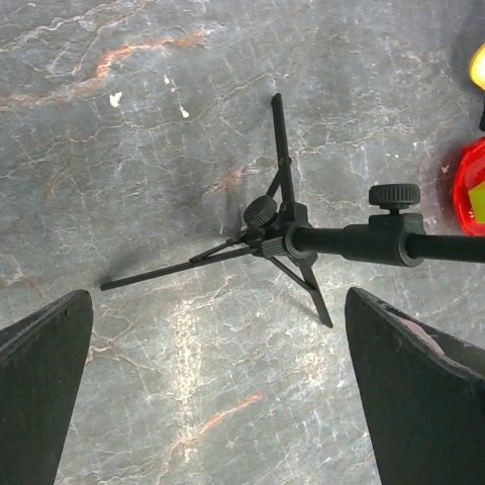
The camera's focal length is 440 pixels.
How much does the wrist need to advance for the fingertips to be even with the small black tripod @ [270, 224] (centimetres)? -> 9.5 centimetres.
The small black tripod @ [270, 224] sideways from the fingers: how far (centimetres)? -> Right by 3.1 centimetres.
